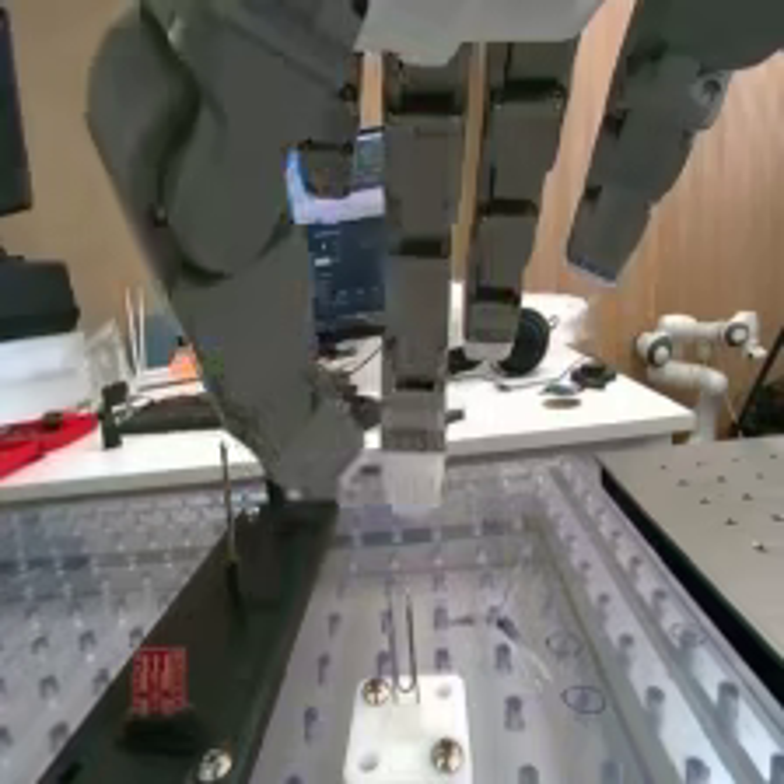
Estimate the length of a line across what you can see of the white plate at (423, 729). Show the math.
Real size ~ 3.8 cm
Edges: (351, 729), (467, 729)
Apparent size = 467 - 351 = 116 px
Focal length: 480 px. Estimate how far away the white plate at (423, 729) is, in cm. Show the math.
Depth = focal length * real size / apparent size = 480 * 3.8 / 116 = 15.7 cm
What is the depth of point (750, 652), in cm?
19.2
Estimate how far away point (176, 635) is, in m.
0.213
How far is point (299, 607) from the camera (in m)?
0.228
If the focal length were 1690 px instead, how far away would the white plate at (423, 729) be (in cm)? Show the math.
Depth = focal length * real size / apparent size = 1690 * 3.8 / 116 = 55.4 cm
